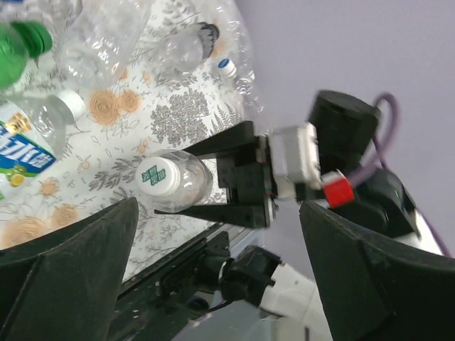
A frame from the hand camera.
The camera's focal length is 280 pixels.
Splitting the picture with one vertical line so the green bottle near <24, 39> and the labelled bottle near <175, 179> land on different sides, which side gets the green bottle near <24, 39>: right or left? left
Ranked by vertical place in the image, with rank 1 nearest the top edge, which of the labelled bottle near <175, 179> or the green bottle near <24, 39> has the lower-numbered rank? the green bottle
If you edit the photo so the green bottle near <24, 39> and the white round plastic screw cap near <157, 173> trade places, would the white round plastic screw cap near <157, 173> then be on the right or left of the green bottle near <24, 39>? left
